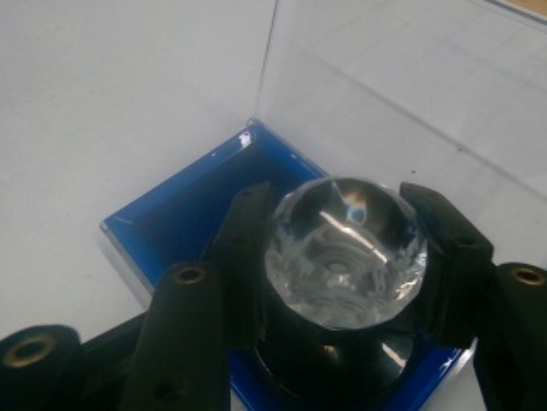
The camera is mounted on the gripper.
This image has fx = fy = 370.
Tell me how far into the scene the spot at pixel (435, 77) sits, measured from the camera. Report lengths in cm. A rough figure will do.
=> Close to 22 centimeters.
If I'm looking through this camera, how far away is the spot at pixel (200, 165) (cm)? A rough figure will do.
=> That's 17 centimeters.
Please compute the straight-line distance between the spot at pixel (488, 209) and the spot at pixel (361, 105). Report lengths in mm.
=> Straight line: 90 millimeters.
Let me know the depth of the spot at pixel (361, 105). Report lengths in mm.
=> Maybe 211 millimeters.
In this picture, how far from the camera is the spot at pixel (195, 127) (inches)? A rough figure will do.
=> 8 inches, roughly.
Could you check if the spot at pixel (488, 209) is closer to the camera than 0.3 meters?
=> Yep
